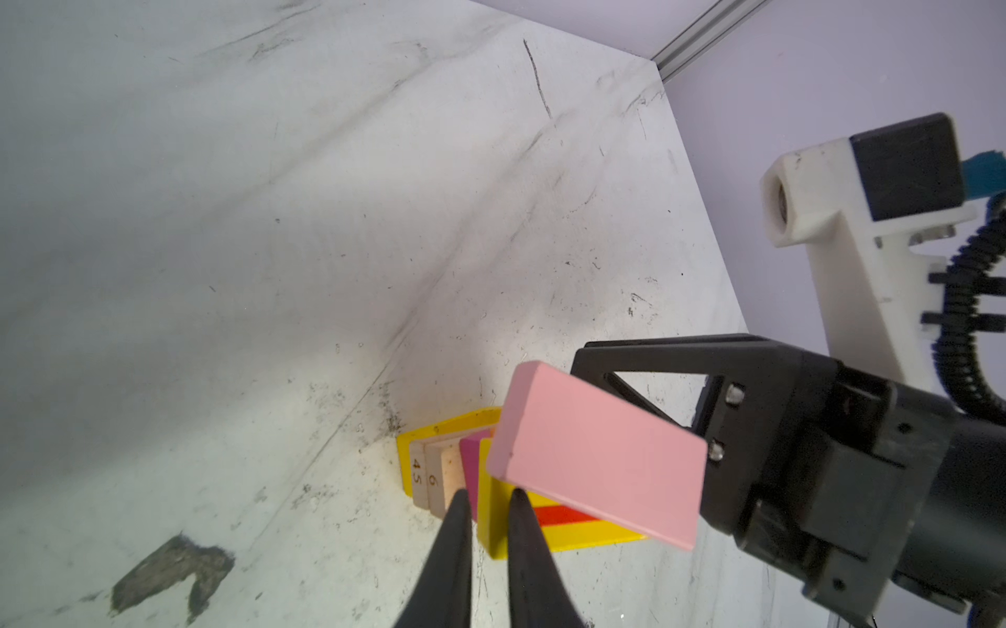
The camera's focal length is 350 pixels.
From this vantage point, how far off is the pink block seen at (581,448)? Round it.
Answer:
approximately 9 cm
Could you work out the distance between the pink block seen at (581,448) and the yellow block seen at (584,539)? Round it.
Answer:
approximately 4 cm
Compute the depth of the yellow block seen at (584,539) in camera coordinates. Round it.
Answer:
approximately 11 cm
